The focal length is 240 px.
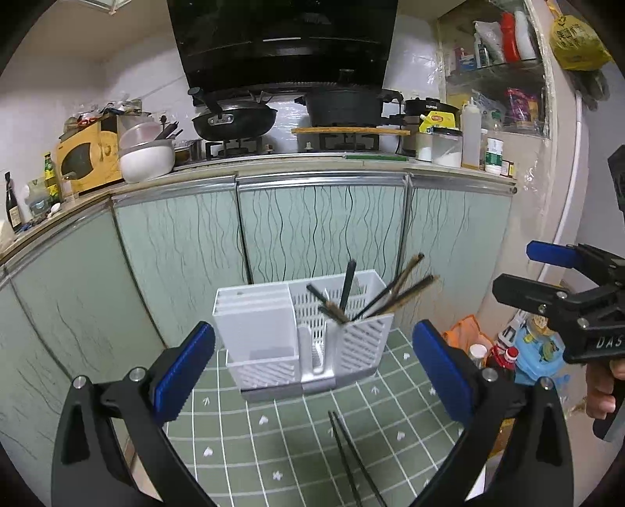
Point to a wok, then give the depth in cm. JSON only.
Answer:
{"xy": [234, 121], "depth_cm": 65.5}

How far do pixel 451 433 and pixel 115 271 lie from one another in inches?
37.99

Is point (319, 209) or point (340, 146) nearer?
point (319, 209)

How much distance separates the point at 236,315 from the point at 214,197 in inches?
16.23

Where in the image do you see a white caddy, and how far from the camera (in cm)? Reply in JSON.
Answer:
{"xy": [303, 332], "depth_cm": 29.7}

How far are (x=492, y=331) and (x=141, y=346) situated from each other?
4.478 ft

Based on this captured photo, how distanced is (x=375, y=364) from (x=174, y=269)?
64.4 cm

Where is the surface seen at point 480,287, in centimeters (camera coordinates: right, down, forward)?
(64.9, 11.1, 75.7)

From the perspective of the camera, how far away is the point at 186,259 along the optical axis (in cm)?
66.3

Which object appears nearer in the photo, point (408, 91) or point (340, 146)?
point (340, 146)

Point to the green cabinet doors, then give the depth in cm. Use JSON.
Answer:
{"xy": [320, 226], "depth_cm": 63.9}

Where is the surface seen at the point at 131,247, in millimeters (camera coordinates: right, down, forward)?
(-601, -37, 633)

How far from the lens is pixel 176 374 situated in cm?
7.1

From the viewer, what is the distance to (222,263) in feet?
2.22

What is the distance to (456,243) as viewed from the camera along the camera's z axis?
659 millimetres

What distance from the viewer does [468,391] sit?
0.06 metres

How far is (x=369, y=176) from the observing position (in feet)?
1.90

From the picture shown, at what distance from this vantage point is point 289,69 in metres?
0.80

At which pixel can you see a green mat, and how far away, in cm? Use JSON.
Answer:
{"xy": [297, 441], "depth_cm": 28.3}

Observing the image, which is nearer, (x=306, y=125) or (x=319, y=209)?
(x=319, y=209)

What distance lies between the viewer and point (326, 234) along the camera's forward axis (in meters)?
0.65
